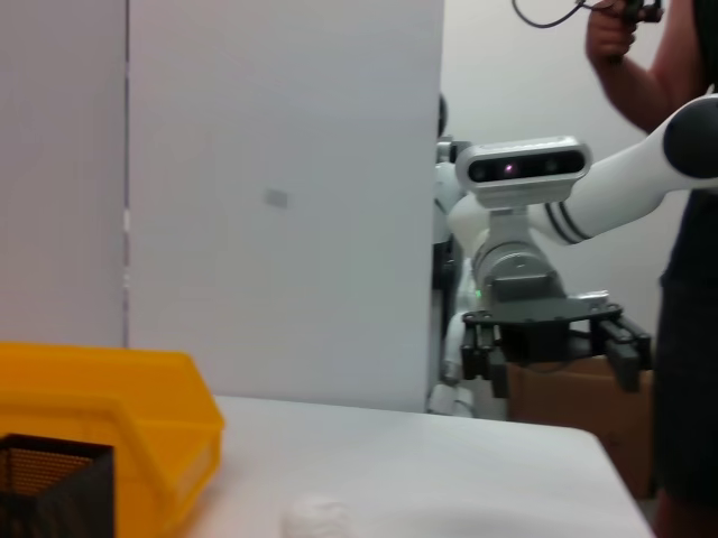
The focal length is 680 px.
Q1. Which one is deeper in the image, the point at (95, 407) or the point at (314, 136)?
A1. the point at (314, 136)

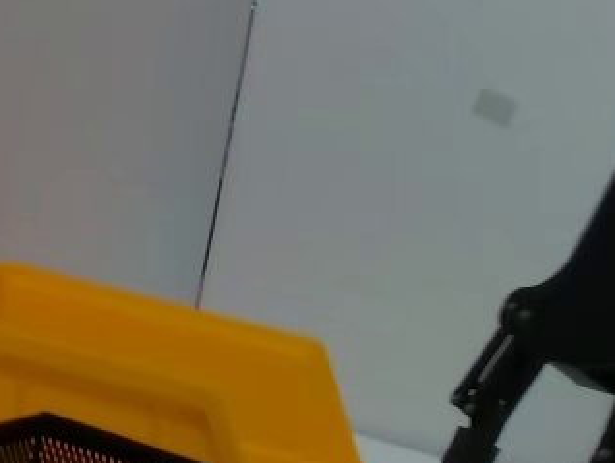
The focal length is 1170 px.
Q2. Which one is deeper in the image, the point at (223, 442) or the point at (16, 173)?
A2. the point at (16, 173)

